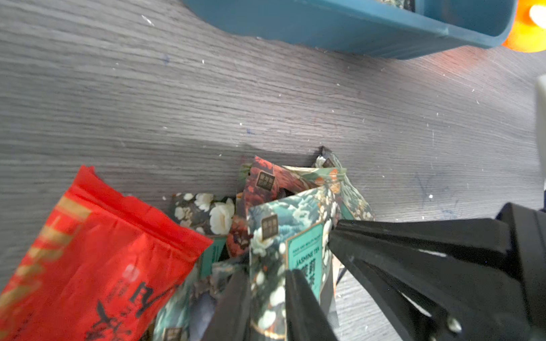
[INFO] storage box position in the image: (319, 22)
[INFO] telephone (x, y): not in view
